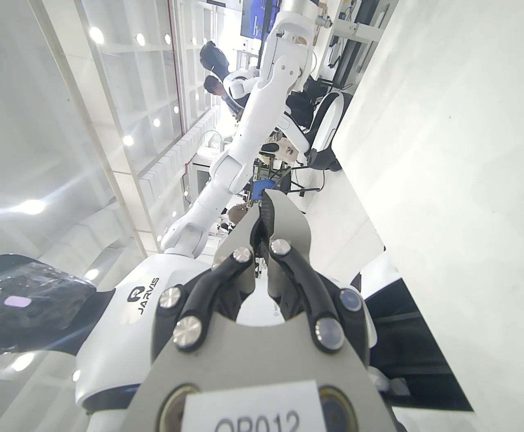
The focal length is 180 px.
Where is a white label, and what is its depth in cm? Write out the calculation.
Location: (290, 407)
Endpoints: (185, 406), (320, 406)
Apparent span = 320 - 185 = 135 px
True span ~ 3.3 cm
Depth = focal length * true span / apparent span = 180 * 3.3 / 135 = 4.4 cm
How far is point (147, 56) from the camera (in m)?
3.684
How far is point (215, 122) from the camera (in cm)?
561.1
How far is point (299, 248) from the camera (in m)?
0.093
